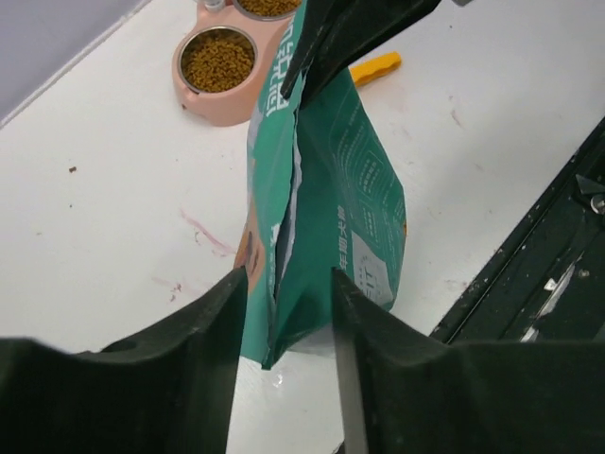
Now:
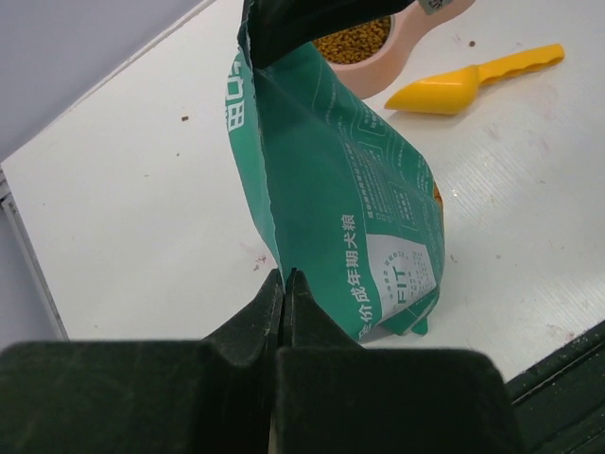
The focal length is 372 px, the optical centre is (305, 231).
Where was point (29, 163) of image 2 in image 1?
out of view
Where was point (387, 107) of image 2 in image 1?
hidden
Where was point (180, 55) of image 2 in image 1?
[57, 110]
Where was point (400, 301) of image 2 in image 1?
moved
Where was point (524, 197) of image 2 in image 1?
[399, 178]
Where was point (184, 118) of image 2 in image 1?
[72, 169]
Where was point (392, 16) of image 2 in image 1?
[254, 44]
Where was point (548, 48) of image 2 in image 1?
[388, 56]
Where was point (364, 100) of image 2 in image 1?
[246, 122]
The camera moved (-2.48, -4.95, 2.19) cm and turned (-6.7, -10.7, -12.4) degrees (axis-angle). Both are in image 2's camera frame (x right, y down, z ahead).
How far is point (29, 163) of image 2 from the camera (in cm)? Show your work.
In image 1: out of view, so can't triangulate
Estimated depth: about 63.3 cm
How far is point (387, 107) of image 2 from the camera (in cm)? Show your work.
In image 1: hidden, so can't triangulate
Estimated depth: about 47.2 cm
